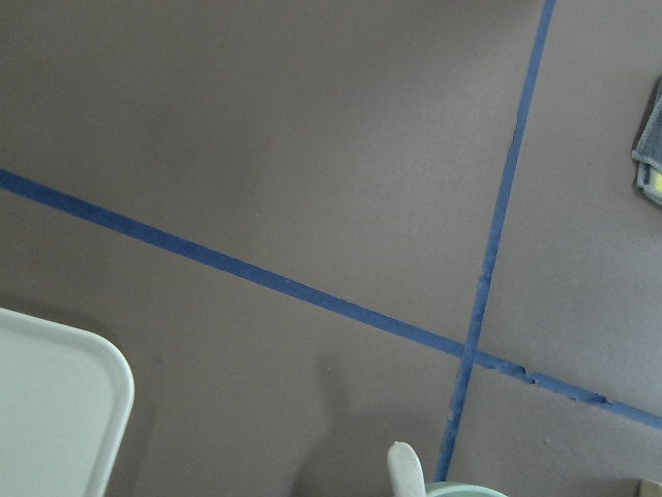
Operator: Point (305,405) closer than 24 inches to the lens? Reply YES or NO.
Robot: YES
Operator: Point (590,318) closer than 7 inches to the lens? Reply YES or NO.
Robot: NO
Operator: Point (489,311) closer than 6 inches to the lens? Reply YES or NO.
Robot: NO
